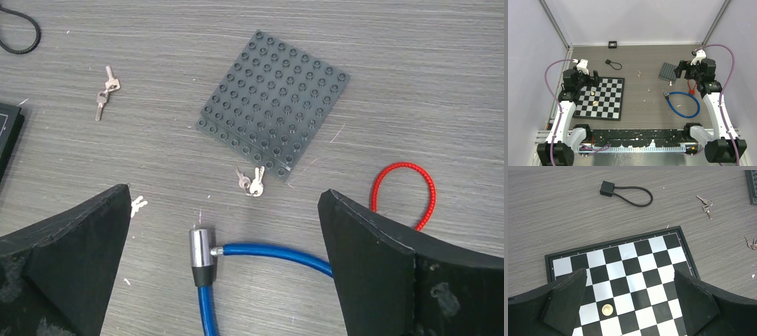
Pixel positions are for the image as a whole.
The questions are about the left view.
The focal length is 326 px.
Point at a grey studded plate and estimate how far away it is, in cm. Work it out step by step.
Position in the image: (272, 104)
Opposite edges: (239, 152), (304, 51)
Size in the image = √((304 - 239)² + (152 - 51)²) = 120 px
Real size ≈ 14.2 cm
Distance = focal length · real size / size in the image = 326 · 14.2 / 120 = 38.6 cm
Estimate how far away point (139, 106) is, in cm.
42.8
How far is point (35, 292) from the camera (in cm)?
7.7
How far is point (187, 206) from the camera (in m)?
0.387
